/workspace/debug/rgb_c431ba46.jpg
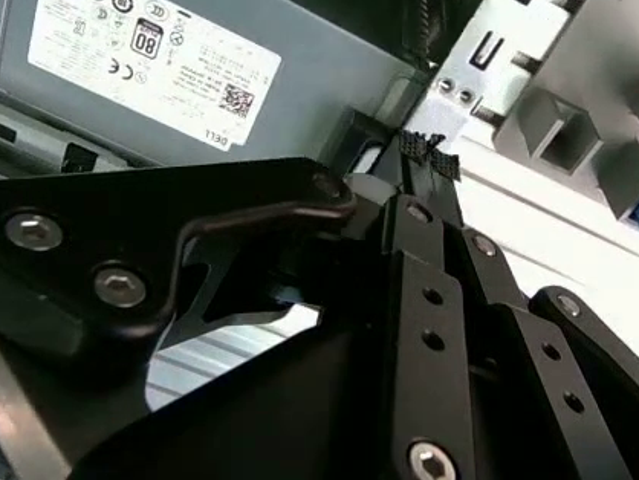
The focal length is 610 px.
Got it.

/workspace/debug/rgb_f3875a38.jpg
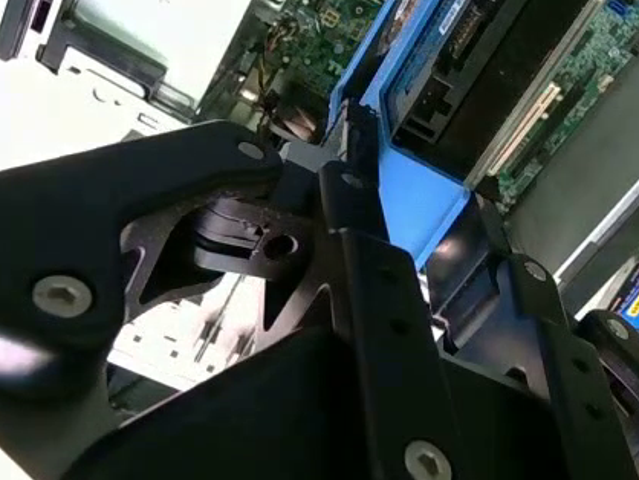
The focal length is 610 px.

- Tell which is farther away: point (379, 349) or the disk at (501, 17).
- the disk at (501, 17)
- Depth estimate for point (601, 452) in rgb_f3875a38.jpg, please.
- about 7.8 cm
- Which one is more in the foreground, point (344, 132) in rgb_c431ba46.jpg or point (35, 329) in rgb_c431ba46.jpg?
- point (35, 329) in rgb_c431ba46.jpg
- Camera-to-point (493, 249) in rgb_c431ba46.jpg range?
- about 12.5 cm
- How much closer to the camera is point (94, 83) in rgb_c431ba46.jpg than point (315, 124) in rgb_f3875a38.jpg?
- 18.9 cm
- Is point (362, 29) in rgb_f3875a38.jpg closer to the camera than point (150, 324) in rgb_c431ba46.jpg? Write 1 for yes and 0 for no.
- 0
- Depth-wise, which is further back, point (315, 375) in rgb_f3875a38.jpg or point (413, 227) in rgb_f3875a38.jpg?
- point (413, 227) in rgb_f3875a38.jpg
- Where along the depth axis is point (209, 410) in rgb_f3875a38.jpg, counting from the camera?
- about 6.9 cm
